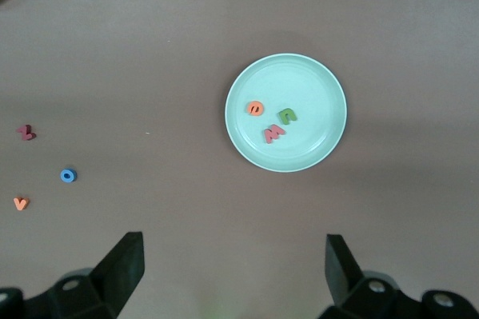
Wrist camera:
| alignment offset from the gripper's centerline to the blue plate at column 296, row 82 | Right 7.8 centimeters and up 9.4 centimeters |
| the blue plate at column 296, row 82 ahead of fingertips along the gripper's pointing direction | 36.0 centimeters |
